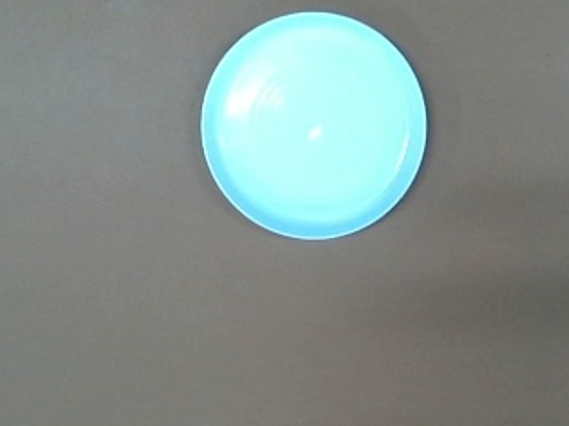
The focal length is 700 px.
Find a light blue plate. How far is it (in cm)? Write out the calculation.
Pixel: (314, 120)
Endpoints: (314, 13), (314, 238)
Size in the image = 238 − 13 = 225 px
True size ≈ 18.6 cm
Distance = focal length × true size / size in the image = 700 × 18.6 / 225 = 57.9 cm
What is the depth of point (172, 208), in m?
0.60
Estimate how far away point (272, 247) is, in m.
0.60
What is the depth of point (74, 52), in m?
0.58
